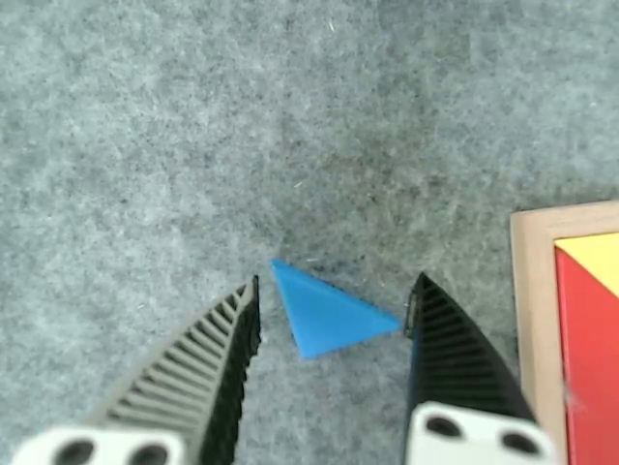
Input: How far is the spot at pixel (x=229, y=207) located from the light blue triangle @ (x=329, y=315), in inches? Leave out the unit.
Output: 1.8
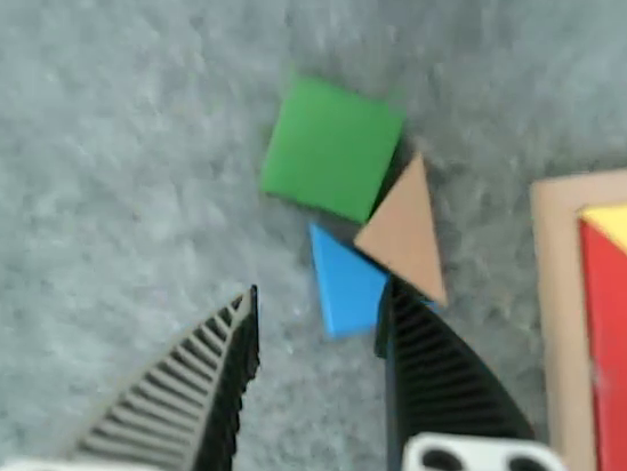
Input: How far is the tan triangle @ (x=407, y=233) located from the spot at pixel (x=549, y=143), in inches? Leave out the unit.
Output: 2.2
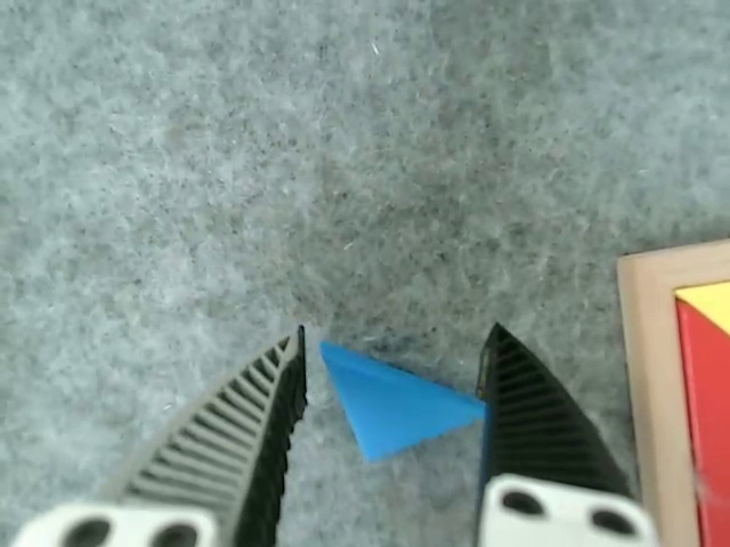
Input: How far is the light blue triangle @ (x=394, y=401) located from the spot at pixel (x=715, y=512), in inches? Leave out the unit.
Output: 3.5
